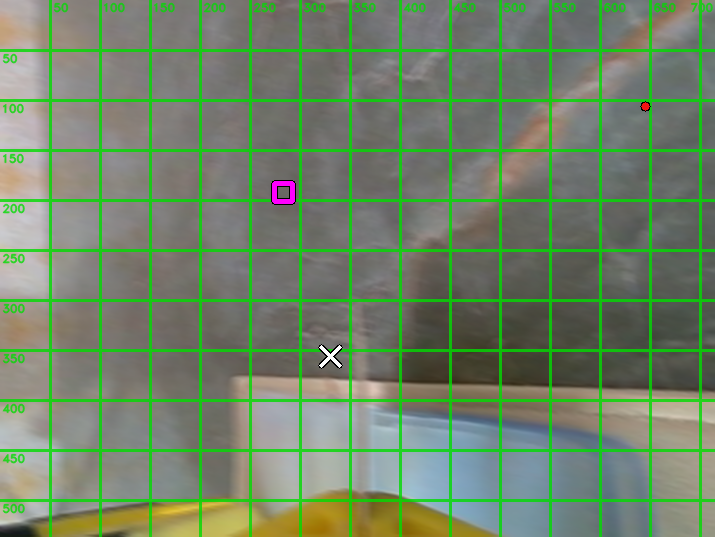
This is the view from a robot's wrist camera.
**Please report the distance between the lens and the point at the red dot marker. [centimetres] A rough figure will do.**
9 centimeters

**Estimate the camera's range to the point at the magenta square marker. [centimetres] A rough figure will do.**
18 centimeters

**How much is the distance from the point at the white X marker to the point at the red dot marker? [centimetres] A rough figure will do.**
10 centimeters

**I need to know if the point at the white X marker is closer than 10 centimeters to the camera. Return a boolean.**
false

